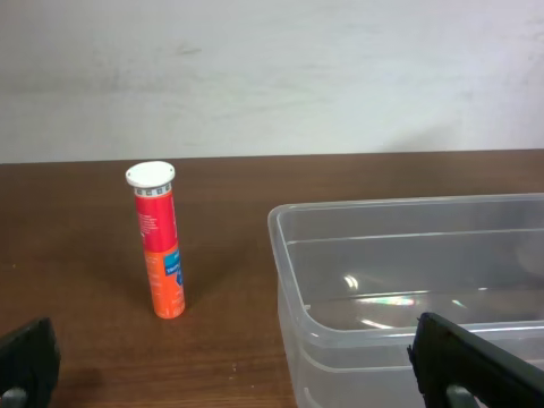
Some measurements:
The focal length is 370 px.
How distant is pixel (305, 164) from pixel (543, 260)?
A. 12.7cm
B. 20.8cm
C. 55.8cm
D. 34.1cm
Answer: D
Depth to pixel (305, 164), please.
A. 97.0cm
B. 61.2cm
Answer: B
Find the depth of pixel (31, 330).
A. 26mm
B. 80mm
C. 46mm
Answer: B
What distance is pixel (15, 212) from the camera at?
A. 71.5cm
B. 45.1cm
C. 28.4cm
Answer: B
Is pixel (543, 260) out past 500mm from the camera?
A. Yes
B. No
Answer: B
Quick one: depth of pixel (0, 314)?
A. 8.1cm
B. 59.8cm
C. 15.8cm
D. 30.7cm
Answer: D
